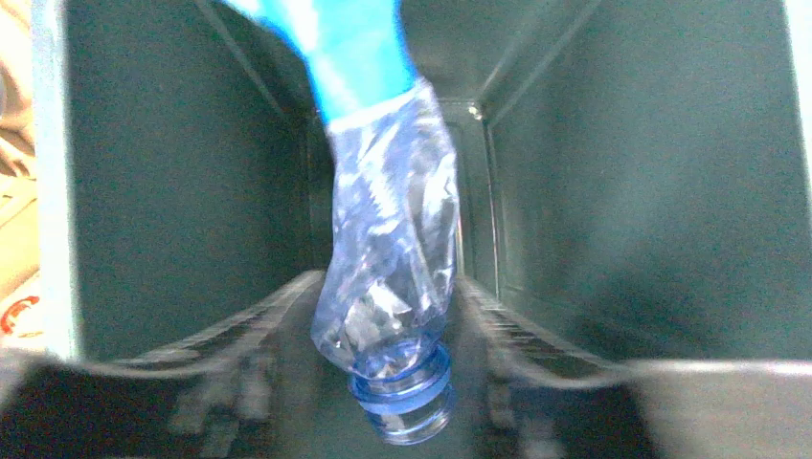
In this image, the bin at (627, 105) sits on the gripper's right.
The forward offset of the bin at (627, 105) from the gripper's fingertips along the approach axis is 12.9 cm.
